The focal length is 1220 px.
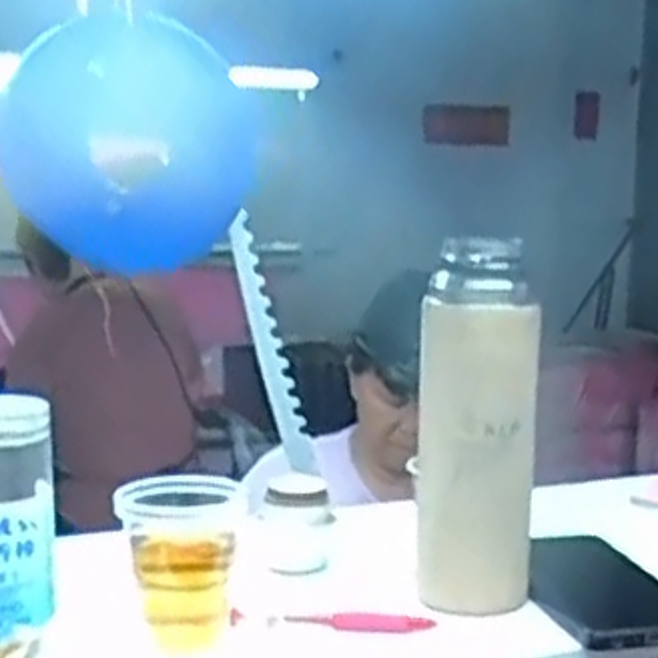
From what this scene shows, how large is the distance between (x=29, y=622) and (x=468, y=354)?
26.4cm

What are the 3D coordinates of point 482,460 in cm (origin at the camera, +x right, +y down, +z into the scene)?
(8.6, 7.3, 67.3)

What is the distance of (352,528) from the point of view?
2.549 ft

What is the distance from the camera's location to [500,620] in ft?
2.23

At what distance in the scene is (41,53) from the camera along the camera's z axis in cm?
105.1

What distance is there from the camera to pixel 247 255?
3.622 ft

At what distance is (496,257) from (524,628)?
0.21m

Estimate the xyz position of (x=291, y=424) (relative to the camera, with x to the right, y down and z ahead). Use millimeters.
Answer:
(-35, 91, 1160)

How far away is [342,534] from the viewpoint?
0.77 metres

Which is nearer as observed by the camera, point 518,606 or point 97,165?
point 518,606

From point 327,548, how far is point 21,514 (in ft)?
0.72

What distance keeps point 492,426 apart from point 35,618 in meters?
0.26

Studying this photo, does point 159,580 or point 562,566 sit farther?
point 562,566

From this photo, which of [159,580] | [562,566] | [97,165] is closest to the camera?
[159,580]

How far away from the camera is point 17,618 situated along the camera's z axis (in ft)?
1.94

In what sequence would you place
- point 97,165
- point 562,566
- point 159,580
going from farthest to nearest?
point 97,165 > point 562,566 > point 159,580

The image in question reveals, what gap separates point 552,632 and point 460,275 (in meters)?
0.21

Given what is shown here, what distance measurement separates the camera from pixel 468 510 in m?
0.68

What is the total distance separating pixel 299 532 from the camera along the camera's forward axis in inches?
30.30

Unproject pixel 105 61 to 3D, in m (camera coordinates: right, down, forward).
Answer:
(-0.189, -0.225, 1.070)

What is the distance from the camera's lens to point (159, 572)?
63.0 cm

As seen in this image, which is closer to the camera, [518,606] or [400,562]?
[518,606]

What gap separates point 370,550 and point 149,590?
187 millimetres
